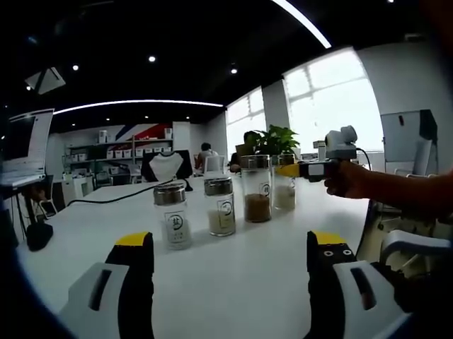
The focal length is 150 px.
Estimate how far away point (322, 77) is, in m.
1.862
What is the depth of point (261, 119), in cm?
326.5
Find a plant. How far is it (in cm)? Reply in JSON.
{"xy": [276, 141], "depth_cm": 95.8}
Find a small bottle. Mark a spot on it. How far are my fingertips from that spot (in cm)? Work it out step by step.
Where the fingertips would meet: pixel (228, 225), depth ≈ 12.4 cm
Small bottle: pixel (217, 188), depth ≈ 21.3 cm
Ahead = object depth − fingertip depth = 21.3 − 12.4 = 8.9 cm
Right of the fingertips ≈ -1.7 cm
Down from the fingertips ≈ -2.1 cm
Total distance = √(ahead² + right² + down²) = √(8.9² + (-1.7)² + (-2.1)²) = 9.3 cm
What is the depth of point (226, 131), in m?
4.525
